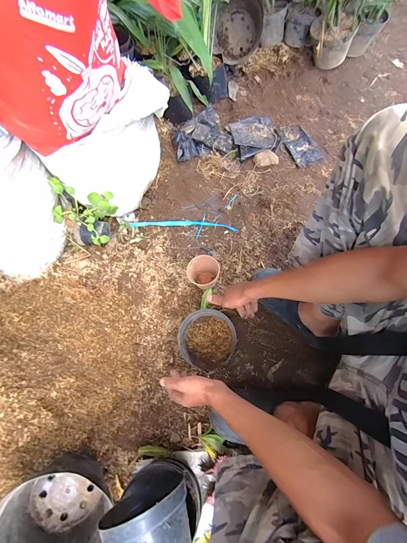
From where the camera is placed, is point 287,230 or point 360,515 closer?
point 360,515

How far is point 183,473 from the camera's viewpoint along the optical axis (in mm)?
480

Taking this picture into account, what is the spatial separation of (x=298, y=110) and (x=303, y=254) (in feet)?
2.63

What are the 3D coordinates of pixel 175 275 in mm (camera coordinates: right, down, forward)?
(-89, 12, 796)

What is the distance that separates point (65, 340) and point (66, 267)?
0.891 feet

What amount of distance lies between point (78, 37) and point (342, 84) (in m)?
1.11

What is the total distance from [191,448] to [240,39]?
1.49 metres

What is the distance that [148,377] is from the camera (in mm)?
690

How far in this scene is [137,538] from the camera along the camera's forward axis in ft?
1.15

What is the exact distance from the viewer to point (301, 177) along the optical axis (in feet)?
3.02

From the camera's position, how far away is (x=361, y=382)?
0.40 m

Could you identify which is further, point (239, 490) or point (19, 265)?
point (19, 265)

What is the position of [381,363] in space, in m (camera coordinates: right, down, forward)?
(0.274, 0.142, 0.378)

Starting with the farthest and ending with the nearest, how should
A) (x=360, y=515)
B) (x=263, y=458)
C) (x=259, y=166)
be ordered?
(x=259, y=166) > (x=263, y=458) > (x=360, y=515)

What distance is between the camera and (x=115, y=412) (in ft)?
2.15

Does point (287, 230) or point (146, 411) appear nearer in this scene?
point (146, 411)

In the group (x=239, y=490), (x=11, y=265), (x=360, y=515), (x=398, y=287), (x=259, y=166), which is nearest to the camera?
(x=360, y=515)

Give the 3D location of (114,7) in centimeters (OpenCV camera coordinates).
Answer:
(-28.1, -83.7, 78.1)

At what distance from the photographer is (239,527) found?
36.3 cm

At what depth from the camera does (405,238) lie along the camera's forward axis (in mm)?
350

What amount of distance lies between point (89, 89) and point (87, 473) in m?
0.76

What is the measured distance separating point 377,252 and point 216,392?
0.35m

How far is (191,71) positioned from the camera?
94.5 centimetres
